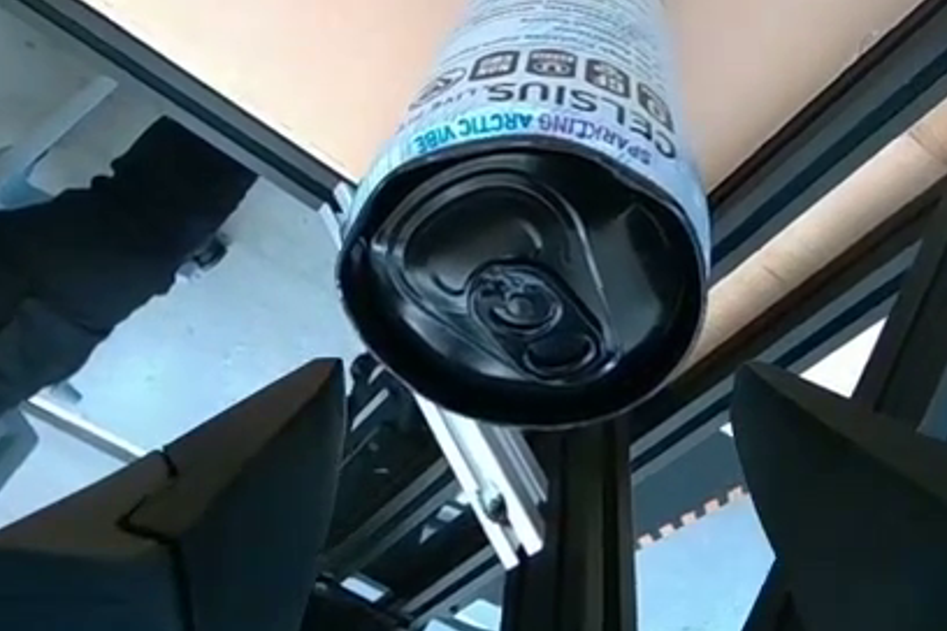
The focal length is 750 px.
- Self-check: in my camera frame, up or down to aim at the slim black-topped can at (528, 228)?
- up
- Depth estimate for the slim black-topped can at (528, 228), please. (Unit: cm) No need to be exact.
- 10 centimetres
